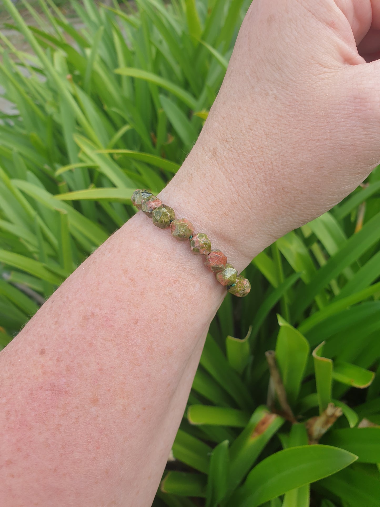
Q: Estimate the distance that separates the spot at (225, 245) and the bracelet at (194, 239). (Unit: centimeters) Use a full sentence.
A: distance from the spot at (225, 245) to the bracelet at (194, 239) is roughly 2 centimeters
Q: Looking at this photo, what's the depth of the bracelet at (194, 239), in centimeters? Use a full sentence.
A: The bracelet at (194, 239) lies at roughly 16 centimeters from the camera.
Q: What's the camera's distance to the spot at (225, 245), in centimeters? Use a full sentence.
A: The spot at (225, 245) has a depth from the camera of 17 centimeters.
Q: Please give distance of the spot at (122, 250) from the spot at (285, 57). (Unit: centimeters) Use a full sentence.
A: The distance from the spot at (122, 250) to the spot at (285, 57) is 10 centimeters.
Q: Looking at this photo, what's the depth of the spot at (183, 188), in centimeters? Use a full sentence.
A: From where the picture was taken, the spot at (183, 188) is about 17 centimeters away.
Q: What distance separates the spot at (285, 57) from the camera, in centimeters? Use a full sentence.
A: The photo places the spot at (285, 57) at a depth of 15 centimeters.
